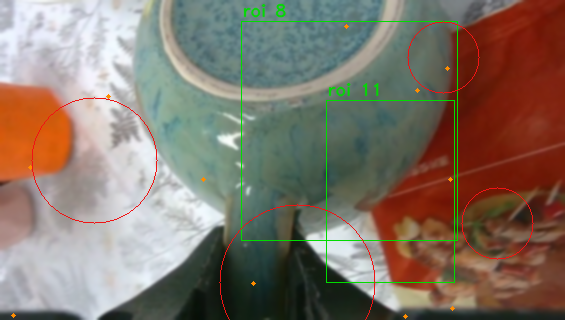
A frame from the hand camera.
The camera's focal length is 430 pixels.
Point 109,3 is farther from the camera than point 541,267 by 19.2cm.
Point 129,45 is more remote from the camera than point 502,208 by 17.1cm.
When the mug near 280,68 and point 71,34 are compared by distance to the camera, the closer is the mug near 280,68.
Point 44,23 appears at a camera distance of 41.3cm.
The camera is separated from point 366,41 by 11.9cm.
